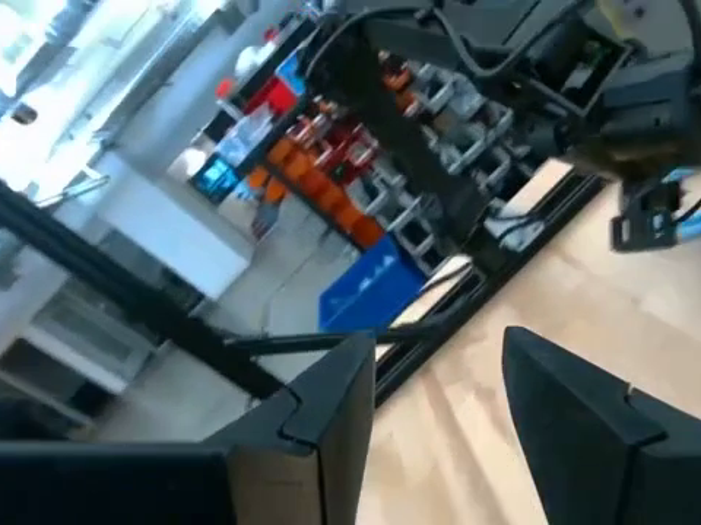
Between point (54,83) and point (13,304), the object deeper in the scene is point (13,304).
Between point (171,199) and point (700,54), the one lying at greater depth is point (171,199).
In terms of distance to the camera, between point (603,102) and point (145,263) the larger belongs to point (145,263).
In this image, the depth of point (554,143) is roughly 1.2 feet.
